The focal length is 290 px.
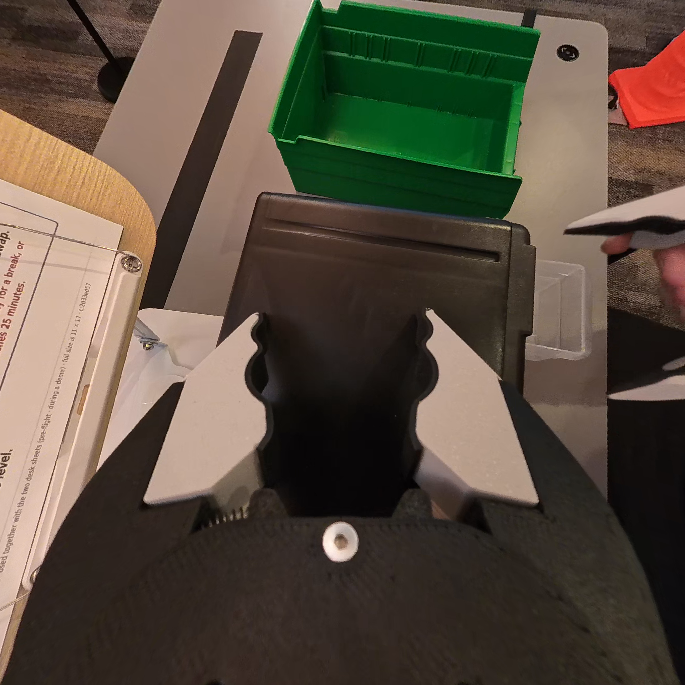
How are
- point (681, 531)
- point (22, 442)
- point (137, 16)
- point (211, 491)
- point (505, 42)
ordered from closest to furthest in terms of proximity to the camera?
point (211, 491) → point (22, 442) → point (681, 531) → point (505, 42) → point (137, 16)

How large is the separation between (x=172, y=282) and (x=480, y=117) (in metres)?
0.514

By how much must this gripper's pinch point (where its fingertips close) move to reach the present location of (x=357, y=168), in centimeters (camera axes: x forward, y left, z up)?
(18.7, -1.8, 19.0)

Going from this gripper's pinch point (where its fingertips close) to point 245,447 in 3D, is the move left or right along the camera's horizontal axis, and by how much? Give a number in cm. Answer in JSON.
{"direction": "left", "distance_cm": 2.3}

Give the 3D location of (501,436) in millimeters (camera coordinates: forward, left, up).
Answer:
(72, -40, -23)

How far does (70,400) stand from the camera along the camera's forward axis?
0.183m

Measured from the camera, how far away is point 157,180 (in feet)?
1.387

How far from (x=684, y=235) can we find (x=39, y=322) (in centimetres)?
40.0

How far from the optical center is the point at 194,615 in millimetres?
41

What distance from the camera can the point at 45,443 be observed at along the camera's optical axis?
174 millimetres

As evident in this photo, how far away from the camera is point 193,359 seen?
1.186ft

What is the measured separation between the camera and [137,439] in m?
0.072

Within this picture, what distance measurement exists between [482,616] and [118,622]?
0.171 ft

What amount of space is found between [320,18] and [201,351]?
0.458 m

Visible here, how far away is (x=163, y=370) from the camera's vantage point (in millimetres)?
354

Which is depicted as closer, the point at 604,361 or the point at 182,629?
the point at 182,629

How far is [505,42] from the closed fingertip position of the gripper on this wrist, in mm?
457

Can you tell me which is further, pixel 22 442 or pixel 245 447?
pixel 22 442

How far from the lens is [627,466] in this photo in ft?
1.091

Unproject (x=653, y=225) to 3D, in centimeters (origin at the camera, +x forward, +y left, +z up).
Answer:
(16.4, -17.7, 6.7)

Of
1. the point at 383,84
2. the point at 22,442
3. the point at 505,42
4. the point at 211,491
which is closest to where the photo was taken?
the point at 211,491

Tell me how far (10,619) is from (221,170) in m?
0.488

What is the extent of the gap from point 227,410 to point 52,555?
39mm

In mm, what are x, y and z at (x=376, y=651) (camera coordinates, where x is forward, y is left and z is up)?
(38, -5, -41)

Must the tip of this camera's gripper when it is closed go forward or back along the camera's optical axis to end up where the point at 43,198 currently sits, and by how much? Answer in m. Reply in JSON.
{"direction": "forward", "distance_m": 0.034}

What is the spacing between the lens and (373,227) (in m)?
0.163

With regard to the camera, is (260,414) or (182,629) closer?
(182,629)
